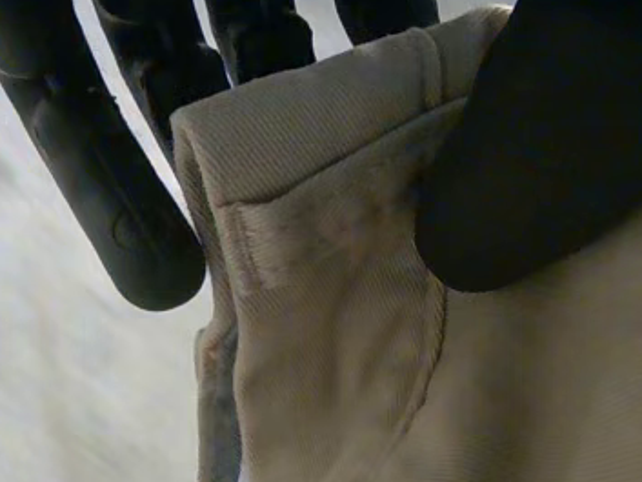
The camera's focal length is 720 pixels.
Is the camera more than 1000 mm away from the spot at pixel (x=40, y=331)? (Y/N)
N
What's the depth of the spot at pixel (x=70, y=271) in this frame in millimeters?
691 mm
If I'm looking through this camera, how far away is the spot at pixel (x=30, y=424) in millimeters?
610 mm
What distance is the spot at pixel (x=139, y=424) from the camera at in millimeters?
632 mm
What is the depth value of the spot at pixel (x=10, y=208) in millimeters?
714 mm
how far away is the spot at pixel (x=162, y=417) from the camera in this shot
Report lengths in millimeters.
639 mm
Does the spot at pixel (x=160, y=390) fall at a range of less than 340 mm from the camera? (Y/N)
N
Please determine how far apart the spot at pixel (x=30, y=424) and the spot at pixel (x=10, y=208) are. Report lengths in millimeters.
223 mm
